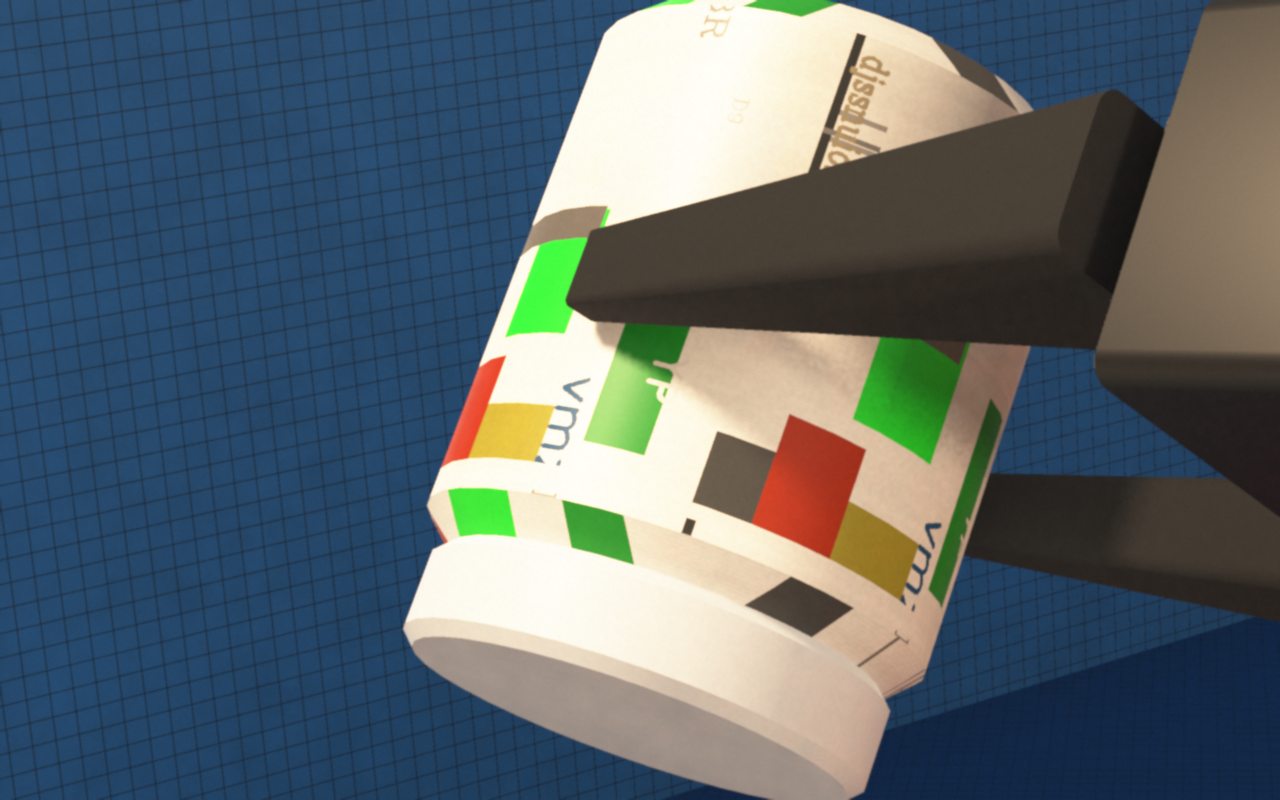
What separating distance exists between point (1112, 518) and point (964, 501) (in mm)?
25

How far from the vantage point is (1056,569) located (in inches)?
16.91

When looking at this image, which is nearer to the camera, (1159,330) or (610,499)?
(1159,330)

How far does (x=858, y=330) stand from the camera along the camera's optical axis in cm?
35.2

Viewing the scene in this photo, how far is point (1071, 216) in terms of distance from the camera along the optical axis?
0.302 metres

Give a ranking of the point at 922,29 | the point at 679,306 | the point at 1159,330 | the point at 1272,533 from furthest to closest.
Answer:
the point at 922,29 > the point at 1272,533 > the point at 679,306 > the point at 1159,330

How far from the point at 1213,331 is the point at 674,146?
0.131m

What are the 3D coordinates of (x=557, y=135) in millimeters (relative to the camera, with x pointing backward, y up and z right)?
(-2731, 247, -77)

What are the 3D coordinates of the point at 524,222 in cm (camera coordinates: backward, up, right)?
(-272.8, 16.6, -10.8)

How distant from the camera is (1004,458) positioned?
3088mm

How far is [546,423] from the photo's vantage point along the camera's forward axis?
0.394 metres

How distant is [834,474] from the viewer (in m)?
0.389

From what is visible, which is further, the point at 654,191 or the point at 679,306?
the point at 654,191

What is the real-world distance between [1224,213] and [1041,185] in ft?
0.074

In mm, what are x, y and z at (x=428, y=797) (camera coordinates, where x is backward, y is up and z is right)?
(-2781, -379, -201)

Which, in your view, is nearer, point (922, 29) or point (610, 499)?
point (610, 499)

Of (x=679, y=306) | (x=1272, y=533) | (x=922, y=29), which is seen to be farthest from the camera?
(x=922, y=29)

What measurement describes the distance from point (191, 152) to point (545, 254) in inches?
85.42

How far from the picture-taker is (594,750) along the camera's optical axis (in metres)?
2.873

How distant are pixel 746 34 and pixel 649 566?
0.076 m

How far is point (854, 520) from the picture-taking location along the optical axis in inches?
15.33

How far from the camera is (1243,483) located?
12.19 inches

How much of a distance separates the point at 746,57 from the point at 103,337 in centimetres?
217.5
